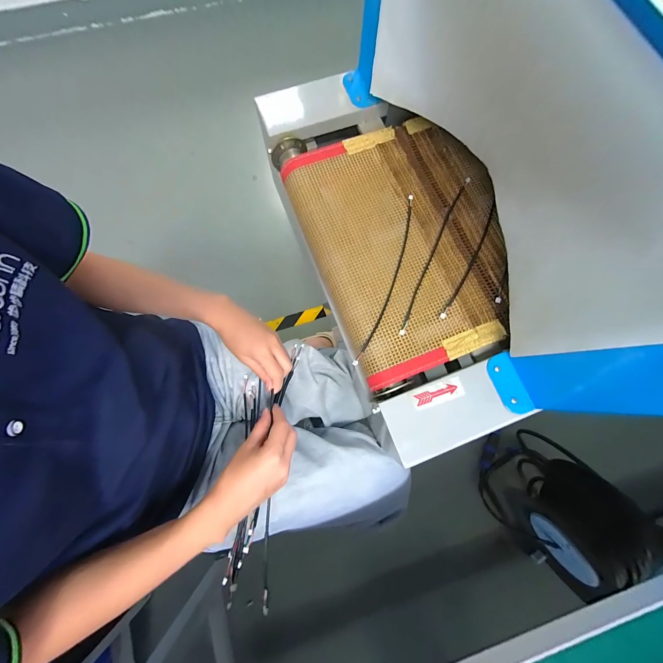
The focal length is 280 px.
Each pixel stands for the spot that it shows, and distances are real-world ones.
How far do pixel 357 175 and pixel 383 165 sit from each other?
1.80 inches

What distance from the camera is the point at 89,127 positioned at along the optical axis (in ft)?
5.453

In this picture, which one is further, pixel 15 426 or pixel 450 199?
pixel 450 199

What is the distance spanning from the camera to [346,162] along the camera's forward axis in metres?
0.470

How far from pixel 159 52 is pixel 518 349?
2.262 meters

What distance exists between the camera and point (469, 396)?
0.368 metres

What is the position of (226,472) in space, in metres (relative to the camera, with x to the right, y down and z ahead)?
(-0.110, 0.148, 0.296)

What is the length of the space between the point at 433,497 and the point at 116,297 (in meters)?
1.182

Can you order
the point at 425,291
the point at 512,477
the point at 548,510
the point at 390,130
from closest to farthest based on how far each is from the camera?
the point at 425,291, the point at 390,130, the point at 548,510, the point at 512,477

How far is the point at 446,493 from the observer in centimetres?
104.4

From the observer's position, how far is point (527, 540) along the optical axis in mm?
870

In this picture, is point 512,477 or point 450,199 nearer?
point 450,199

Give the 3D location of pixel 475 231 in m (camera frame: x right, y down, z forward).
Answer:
(0.224, -0.156, 0.441)

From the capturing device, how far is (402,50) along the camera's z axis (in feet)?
1.222

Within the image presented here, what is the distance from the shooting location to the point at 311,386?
489 millimetres

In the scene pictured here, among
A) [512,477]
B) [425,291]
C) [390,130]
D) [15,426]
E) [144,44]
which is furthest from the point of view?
[144,44]

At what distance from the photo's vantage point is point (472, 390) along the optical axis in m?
0.370

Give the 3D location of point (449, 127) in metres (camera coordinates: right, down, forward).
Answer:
(0.170, -0.294, 0.407)

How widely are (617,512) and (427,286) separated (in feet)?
2.336

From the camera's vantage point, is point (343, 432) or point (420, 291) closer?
point (420, 291)

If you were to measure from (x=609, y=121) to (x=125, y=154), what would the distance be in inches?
93.37

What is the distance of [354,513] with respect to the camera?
18.35 inches

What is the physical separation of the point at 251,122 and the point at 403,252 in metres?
1.862
